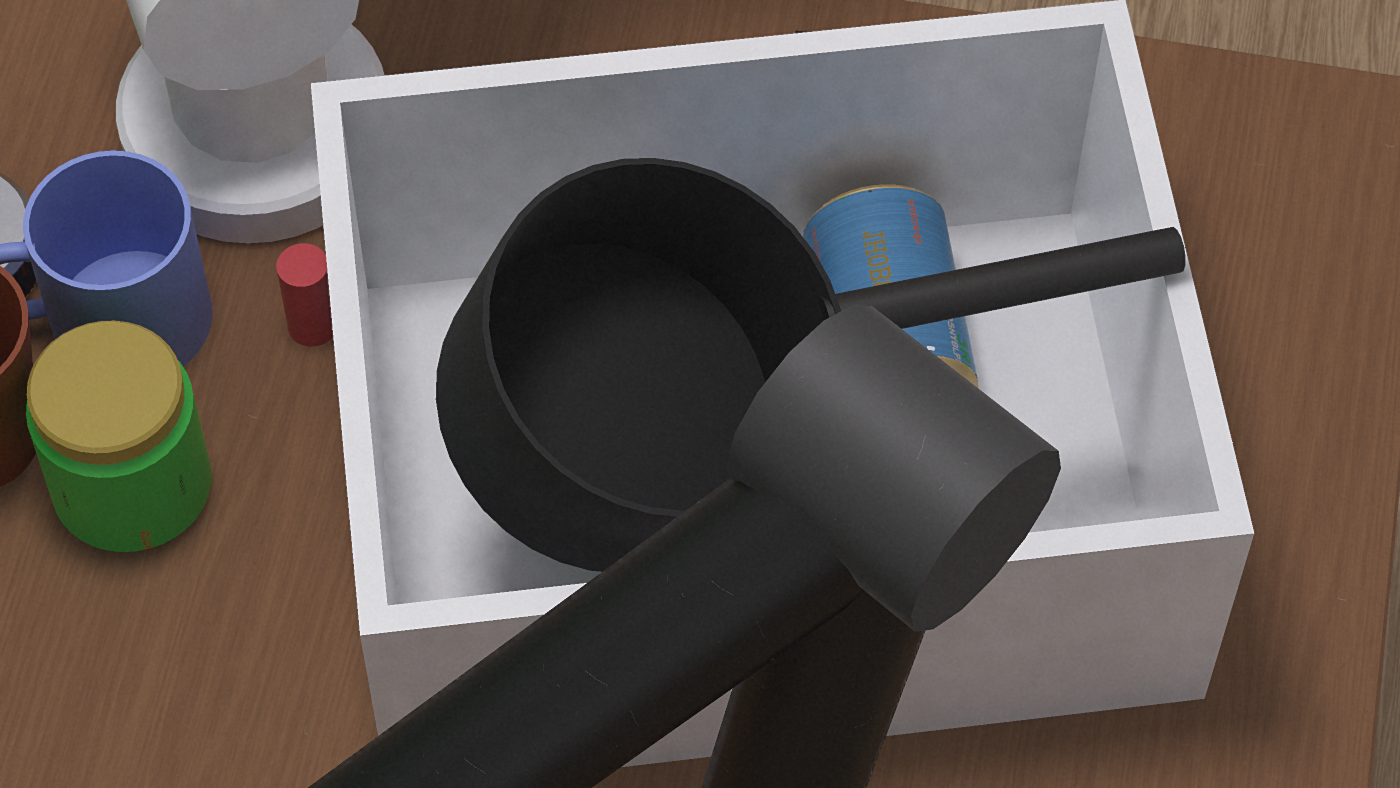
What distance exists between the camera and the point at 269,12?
1.669 metres

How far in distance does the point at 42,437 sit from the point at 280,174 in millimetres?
221

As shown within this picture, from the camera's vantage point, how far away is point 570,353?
1607mm

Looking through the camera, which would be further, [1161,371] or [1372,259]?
[1372,259]

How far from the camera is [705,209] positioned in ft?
5.200

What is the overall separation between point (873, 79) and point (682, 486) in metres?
0.238

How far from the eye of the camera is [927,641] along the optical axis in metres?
1.586

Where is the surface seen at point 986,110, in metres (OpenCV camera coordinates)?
(0.144, -0.143, 1.730)

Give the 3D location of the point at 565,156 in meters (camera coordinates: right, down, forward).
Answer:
(-0.067, -0.119, 1.716)

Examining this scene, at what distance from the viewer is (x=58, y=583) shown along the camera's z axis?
1.711 m

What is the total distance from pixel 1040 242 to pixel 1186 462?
0.246 metres

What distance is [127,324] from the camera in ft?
5.475

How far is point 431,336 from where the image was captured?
5.846ft

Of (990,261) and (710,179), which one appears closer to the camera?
(710,179)

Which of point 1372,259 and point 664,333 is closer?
point 664,333

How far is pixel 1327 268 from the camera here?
180.9cm

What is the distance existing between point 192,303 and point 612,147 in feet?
0.754
